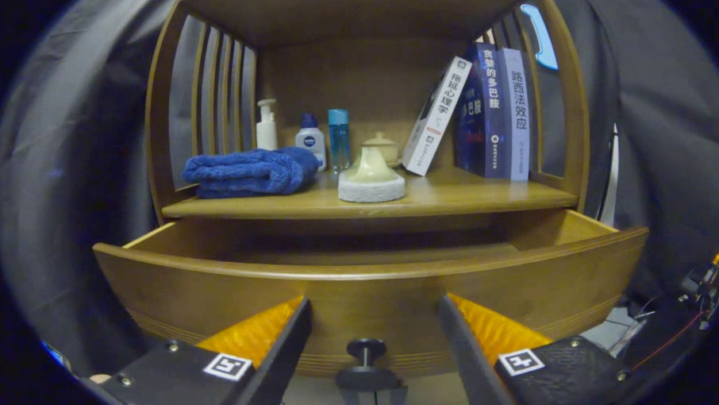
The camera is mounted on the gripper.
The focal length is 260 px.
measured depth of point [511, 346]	3 in
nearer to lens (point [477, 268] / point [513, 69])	Point [477, 268]
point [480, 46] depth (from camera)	13 in
